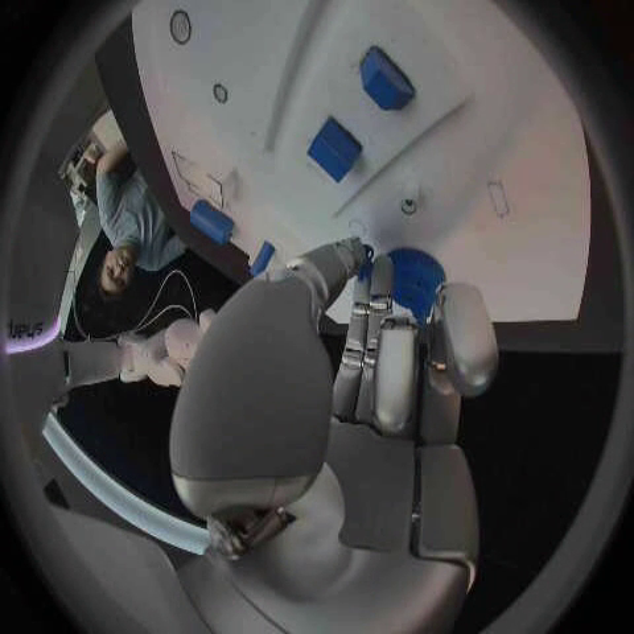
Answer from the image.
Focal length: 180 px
Is the blue disc more distant from the camera than 30 centimetres? True or false? If it isn't there, say "N/A".
Answer: False
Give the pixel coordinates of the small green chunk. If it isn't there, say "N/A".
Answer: N/A
